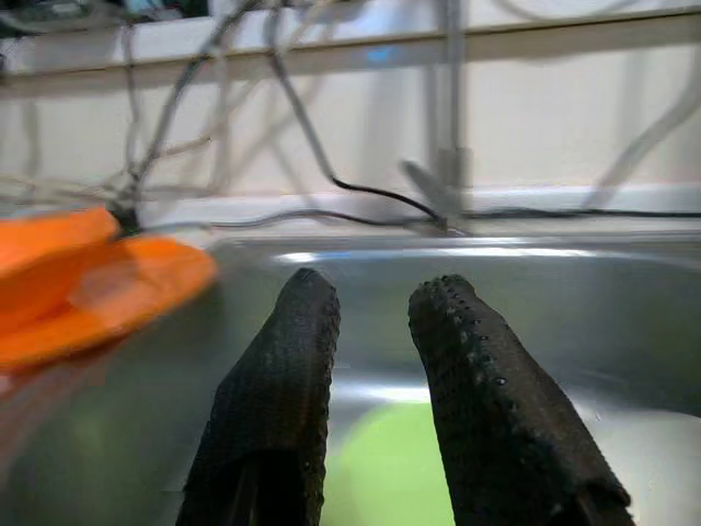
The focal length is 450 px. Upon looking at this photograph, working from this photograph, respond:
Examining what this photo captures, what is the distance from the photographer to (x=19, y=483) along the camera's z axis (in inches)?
8.13

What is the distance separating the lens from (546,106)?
46.9cm

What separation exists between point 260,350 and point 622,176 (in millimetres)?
527

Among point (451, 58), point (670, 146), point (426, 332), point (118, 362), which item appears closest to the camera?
point (426, 332)

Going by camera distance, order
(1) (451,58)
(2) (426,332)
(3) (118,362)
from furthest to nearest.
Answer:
(1) (451,58)
(3) (118,362)
(2) (426,332)

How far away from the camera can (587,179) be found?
1.608 ft

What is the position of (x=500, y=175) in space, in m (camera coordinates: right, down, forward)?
(0.169, -0.089, 0.504)

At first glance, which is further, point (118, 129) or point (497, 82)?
point (118, 129)

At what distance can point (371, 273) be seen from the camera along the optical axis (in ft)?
1.50

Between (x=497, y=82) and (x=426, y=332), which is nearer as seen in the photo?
(x=426, y=332)

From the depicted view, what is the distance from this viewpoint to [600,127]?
0.47m

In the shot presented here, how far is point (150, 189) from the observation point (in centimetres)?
58.2

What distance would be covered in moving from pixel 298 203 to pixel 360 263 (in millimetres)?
141

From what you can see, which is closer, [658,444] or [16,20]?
[658,444]

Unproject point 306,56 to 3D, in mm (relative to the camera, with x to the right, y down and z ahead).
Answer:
(-53, -219, 486)

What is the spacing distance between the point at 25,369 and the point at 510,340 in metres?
0.30

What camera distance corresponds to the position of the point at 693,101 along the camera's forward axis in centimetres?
44.7

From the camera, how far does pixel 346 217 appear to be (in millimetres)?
530

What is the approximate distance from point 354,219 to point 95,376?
0.33 meters

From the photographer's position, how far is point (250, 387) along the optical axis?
0.06m

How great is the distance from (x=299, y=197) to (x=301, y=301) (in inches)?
18.77

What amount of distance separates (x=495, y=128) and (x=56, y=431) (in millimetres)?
470

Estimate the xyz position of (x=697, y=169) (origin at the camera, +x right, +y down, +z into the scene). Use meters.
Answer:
(0.369, -0.090, 0.468)
